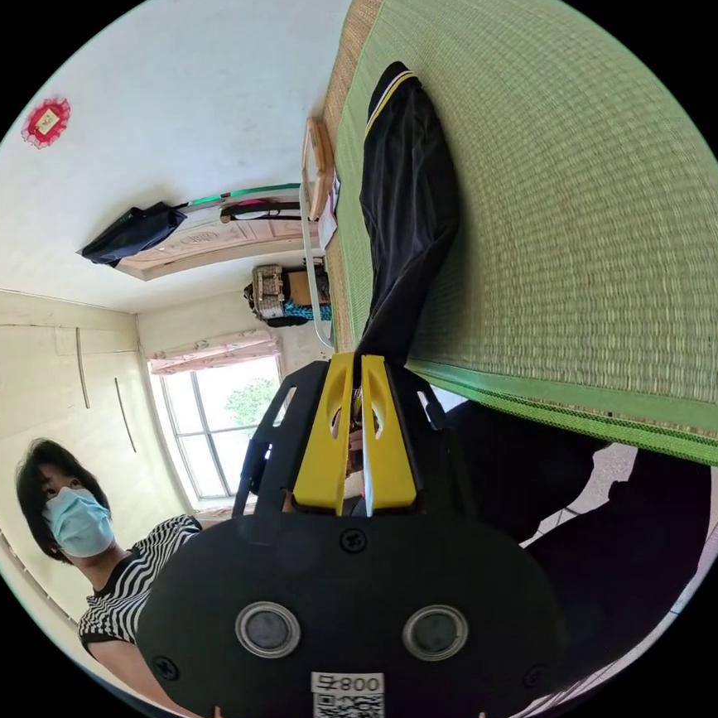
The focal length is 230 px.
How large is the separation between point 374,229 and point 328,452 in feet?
1.39

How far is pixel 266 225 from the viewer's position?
1466mm

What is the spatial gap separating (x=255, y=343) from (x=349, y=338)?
2.31 meters

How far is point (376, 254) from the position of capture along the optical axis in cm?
40.5

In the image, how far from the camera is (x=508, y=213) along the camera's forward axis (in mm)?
143

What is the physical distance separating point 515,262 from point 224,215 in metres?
1.45

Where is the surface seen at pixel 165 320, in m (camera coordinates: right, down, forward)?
(-2.662, -0.535, 2.516)

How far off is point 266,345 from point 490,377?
2.87 metres

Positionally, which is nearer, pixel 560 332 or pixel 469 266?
pixel 560 332

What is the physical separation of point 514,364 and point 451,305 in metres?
0.10

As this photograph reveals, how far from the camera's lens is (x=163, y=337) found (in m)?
2.54

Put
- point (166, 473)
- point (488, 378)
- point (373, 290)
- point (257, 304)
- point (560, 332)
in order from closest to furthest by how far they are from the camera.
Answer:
point (560, 332)
point (488, 378)
point (373, 290)
point (257, 304)
point (166, 473)

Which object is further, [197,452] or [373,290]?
[197,452]

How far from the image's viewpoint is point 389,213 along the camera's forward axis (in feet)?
1.03

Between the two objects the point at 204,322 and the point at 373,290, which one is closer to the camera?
the point at 373,290

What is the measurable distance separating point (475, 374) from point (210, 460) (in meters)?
4.12

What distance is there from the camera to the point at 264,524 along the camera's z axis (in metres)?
0.05

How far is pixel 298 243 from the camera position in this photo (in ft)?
6.28

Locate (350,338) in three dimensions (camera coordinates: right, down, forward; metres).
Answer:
(-0.028, -0.069, 0.772)

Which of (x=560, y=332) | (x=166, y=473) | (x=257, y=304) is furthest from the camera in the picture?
(x=166, y=473)

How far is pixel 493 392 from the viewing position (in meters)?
0.17

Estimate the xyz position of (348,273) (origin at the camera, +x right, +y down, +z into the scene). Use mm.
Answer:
(-33, -263, 692)

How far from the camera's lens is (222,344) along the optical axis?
264.2cm
